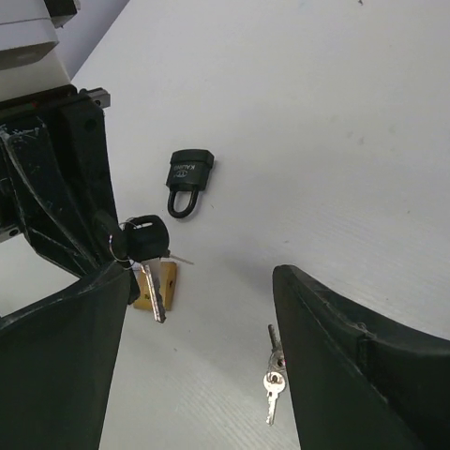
(1) With a gradient filter shading the lower part of the frame, which of the key at <274, 379> or the black padlock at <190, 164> receives heavier shading?
Solution: the key
(2) Excluding the object nearer the left edge of the view, which one remains, the black padlock or the key at <274, 379>?
Solution: the key
(3) Cutting a strip off one side of this photo to lose the key at <274, 379> but keep the black padlock, which side should I cut, left or right?
Solution: right
